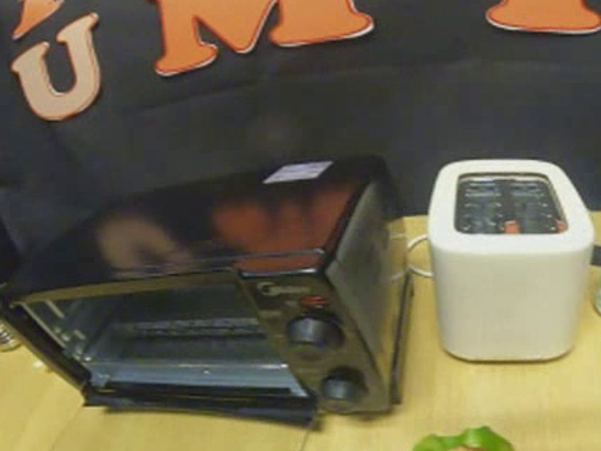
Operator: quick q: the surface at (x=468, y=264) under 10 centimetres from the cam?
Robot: No.
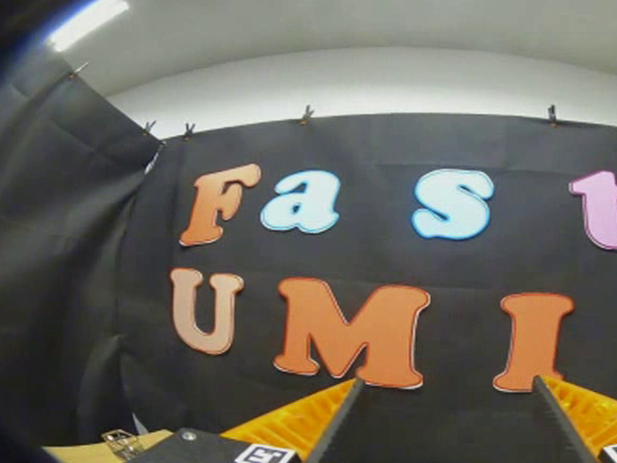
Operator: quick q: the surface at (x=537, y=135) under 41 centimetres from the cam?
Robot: No.
